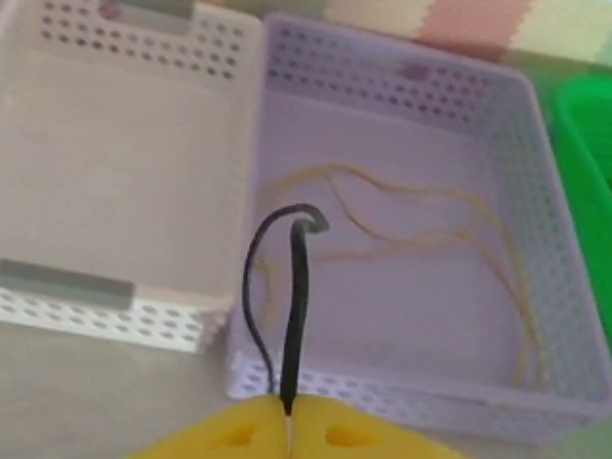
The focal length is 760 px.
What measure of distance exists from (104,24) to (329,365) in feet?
1.197

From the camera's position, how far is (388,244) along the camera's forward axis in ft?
2.047

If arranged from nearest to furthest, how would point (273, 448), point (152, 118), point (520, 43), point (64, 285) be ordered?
point (273, 448), point (64, 285), point (152, 118), point (520, 43)

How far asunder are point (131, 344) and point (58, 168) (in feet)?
0.522

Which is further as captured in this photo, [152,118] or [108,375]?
[152,118]

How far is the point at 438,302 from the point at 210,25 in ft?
0.980

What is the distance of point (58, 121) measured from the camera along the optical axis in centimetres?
60.8

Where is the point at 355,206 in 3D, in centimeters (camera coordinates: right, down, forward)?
(4.2, -2.0, 64.0)

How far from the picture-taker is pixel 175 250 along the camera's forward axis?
56.5 cm

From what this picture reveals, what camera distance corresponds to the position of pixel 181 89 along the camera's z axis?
0.668 metres

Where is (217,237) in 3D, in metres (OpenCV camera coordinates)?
(-0.068, 0.005, 0.583)

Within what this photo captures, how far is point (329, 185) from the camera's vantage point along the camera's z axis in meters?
0.646

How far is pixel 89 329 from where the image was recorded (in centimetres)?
49.9

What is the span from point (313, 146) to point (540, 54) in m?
0.233

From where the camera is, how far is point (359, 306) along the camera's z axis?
58.1 centimetres

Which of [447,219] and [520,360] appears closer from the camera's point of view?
[520,360]

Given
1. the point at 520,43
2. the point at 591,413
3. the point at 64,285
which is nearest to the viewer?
the point at 64,285

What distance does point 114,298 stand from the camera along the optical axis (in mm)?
442

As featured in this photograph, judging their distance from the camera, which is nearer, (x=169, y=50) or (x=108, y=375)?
(x=108, y=375)

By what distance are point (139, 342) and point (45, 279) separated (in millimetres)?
100

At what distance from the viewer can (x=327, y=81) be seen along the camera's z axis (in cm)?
69.2

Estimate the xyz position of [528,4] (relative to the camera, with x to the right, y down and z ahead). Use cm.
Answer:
(19.7, -19.9, 65.5)

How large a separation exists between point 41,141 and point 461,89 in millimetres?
378
